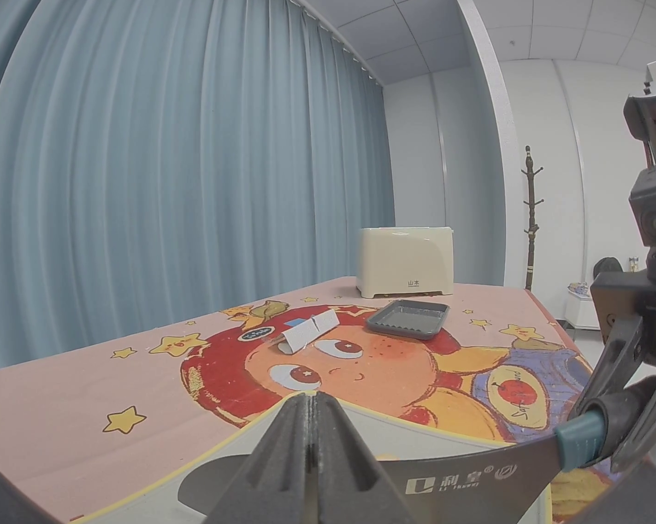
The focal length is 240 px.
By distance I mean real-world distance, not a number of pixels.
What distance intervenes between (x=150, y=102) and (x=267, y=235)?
2.682 ft

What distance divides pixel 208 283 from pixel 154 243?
27.5 centimetres

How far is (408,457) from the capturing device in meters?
0.119

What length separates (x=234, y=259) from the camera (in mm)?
1067

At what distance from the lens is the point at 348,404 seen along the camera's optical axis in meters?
0.177

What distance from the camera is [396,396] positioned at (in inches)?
7.50

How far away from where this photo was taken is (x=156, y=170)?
0.733 metres

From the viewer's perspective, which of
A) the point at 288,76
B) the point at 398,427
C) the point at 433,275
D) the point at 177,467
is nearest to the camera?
the point at 177,467

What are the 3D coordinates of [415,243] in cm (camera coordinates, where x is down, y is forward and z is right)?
(-4.4, 53.8, 19.9)

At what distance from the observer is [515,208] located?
135.7 centimetres

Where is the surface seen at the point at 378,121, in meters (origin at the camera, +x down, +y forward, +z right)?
(-1.618, 2.546, 0.600)

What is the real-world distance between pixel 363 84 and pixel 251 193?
210.2 cm

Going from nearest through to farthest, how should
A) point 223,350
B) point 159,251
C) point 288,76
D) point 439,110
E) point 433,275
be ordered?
1. point 223,350
2. point 433,275
3. point 159,251
4. point 288,76
5. point 439,110

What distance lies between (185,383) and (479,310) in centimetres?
48.4

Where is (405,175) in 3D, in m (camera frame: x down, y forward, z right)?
(-1.042, 2.767, 0.937)

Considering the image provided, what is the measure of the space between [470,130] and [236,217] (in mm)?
2645

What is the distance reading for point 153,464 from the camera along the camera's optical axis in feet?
0.318

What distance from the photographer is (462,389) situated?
0.623 ft

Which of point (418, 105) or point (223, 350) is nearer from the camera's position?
point (223, 350)

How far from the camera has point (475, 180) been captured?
2.331 meters

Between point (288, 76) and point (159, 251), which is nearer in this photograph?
point (159, 251)

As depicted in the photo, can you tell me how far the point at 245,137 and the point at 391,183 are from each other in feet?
6.970

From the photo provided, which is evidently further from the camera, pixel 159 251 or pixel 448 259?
pixel 159 251
